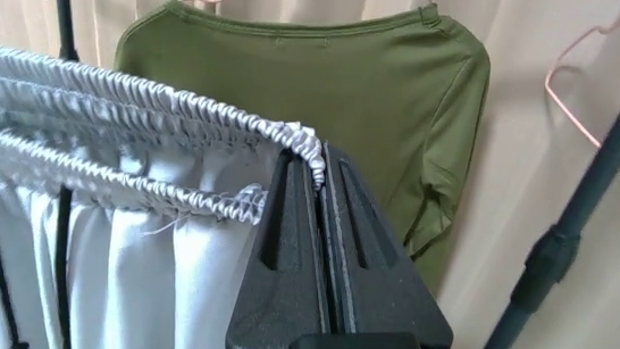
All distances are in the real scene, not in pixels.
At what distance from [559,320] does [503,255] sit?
145mm

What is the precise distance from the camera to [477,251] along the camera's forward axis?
24.14 inches

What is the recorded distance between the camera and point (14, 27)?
0.750 m

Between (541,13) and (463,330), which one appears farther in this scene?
(463,330)

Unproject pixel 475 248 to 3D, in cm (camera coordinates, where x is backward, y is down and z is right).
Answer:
(-61.2, 11.8, 26.4)

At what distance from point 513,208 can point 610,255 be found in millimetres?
140

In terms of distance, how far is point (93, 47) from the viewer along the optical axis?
70.6 centimetres

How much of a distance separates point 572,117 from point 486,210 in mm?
170

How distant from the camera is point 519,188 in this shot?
1.790ft

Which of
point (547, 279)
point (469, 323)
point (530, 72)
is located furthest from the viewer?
point (469, 323)

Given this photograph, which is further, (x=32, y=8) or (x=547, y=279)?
(x=32, y=8)

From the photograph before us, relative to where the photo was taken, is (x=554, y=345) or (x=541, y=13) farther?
(x=554, y=345)

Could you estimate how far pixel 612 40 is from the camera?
0.443 metres

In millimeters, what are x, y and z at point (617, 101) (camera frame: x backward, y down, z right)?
(-471, -89, 372)

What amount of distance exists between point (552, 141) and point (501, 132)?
0.061m

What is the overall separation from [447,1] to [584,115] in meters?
0.222

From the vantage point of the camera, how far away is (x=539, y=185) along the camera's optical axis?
53.5 cm

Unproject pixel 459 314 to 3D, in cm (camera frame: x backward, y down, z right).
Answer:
(-68.0, 24.9, 26.5)

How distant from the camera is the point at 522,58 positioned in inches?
18.82

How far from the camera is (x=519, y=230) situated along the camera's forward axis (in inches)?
22.54

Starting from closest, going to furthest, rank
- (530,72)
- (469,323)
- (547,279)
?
1. (547,279)
2. (530,72)
3. (469,323)

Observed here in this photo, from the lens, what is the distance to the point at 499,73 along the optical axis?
49.6cm
